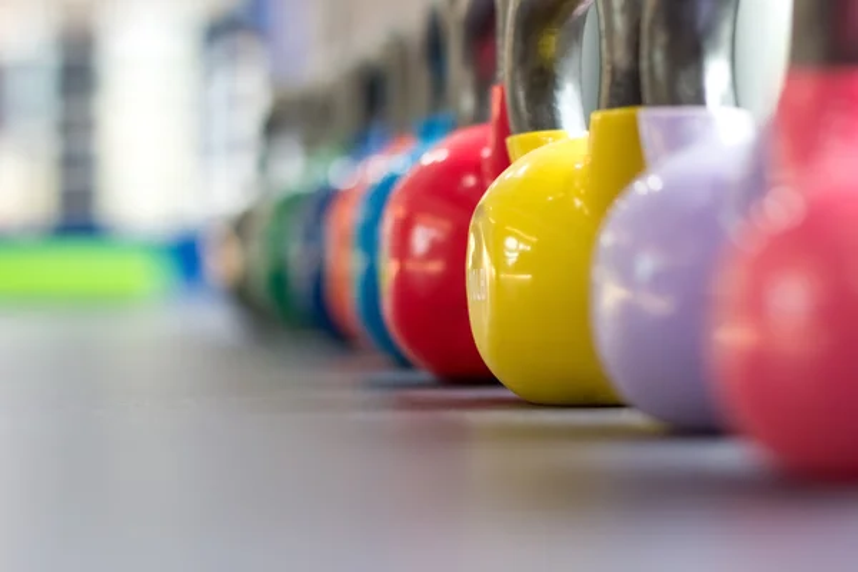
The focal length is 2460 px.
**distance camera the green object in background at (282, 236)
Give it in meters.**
2.71 metres

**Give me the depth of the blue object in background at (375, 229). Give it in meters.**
1.94 metres

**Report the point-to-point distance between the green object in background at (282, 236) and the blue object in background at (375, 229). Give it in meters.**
0.78 metres

